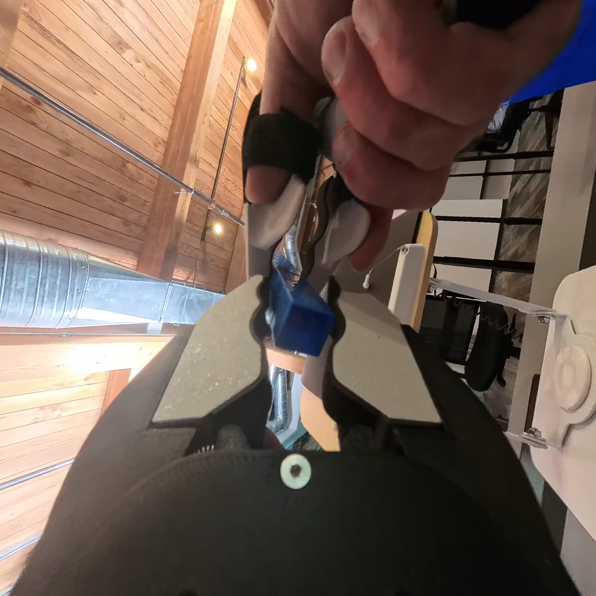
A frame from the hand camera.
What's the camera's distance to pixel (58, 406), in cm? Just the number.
212.1

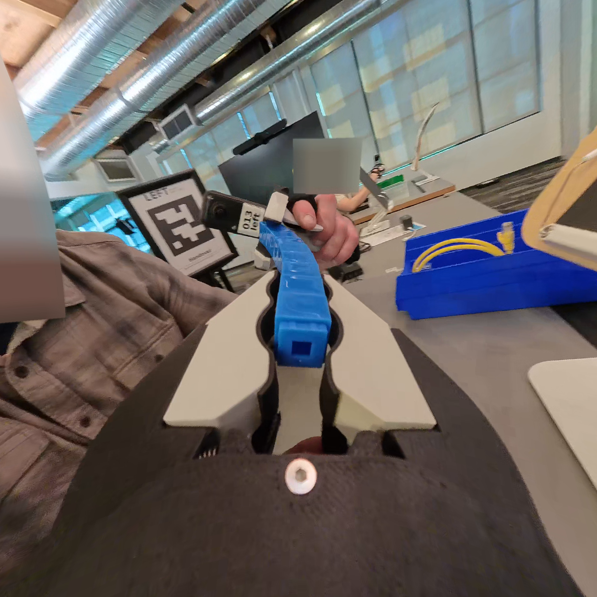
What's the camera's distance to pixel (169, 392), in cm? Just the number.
7.0

